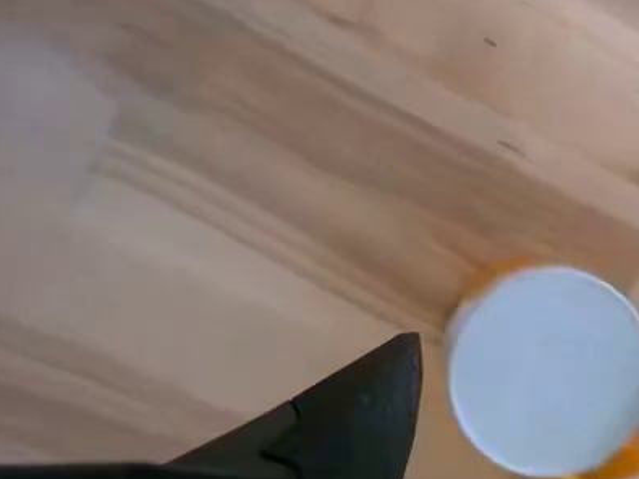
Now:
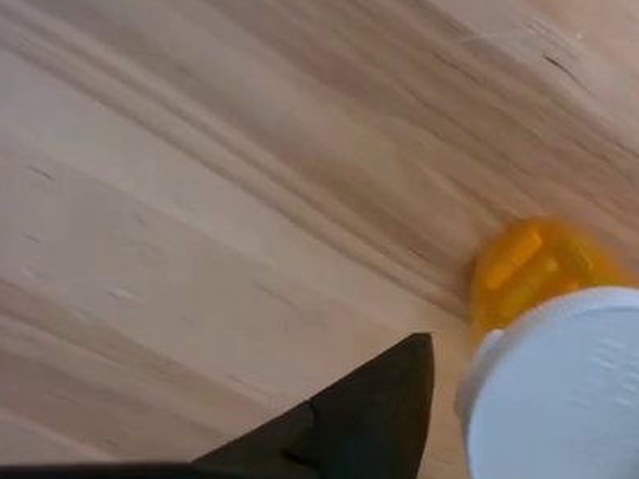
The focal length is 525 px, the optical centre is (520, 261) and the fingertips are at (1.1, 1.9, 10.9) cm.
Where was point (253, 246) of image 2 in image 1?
[284, 306]
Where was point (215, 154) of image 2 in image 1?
[257, 237]
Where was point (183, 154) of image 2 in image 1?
[233, 240]
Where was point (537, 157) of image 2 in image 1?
[500, 215]
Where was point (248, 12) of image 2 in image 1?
[281, 133]
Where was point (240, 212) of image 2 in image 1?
[275, 280]
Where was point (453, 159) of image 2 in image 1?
[435, 222]
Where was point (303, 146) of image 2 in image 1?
[323, 224]
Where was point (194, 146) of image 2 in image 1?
[242, 233]
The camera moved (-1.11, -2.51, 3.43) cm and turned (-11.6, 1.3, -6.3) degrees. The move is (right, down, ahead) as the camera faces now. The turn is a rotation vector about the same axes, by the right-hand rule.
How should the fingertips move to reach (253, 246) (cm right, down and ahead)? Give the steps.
Same point in image 1: (284, 306)
Lens distortion: small
With the camera's turn undone = (284, 306) rotated by (11.6, -1.3, 6.3) degrees = (270, 172)
Disparity in y = 172 - 246 = -74 px
Pixels from centre = 172 - 261 = -89 px
Depth = (focal length * move down - pixels from centre * move ahead) / disparity = (525 * (-2.51) - (-89) * 3.43) / (-74) = (-1317.75 - (-305.27)) / (-74) = -1012.48 / (-74) = 13.7 cm
Right of the camera = (x - centre x) * depth / focal length = (253 - 520) * 13.7 / 525 = -7.0 cm
Down from the camera = (y - centre y) * depth / focal length = (246 - 261) * 13.7 / 525 = -0.4 cm
From the fingertips = (right, down, depth) - fingertips = (-7.0, -0.4, 13.7) - (1.1, 1.9, 10.9) = (-8.1, -2.3, 2.8) cm
If I closed now, would that point be between the fingertips? no
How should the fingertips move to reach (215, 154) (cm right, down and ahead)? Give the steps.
Same point in image 1: (257, 237)
Lens distortion: small
With the camera's turn undone = (257, 237) rotated by (11.6, -1.3, 6.3) degrees = (242, 96)
Disparity in y = 96 - 154 = -58 px
Pixels from centre = 96 - 261 = -165 px
Depth = (focal length * move down - pixels from centre * move ahead) / disparity = (525 * (-2.51) - (-165) * 3.43) / (-58) = (-1317.75 - (-565.95)) / (-58) = -751.8 / (-58) = 13.0 cm
Right of the camera = (x - centre x) * depth / focal length = (215 - 520) * 13.0 / 525 = -7.6 cm
Down from the camera = (y - centre y) * depth / focal length = (154 - 261) * 13.0 / 525 = -2.6 cm
From the fingertips = (right, down, depth) - fingertips = (-7.6, -2.6, 13.0) - (1.1, 1.9, 10.9) = (-8.7, -4.5, 2.1) cm
If I closed now, would that point be between the fingertips? no
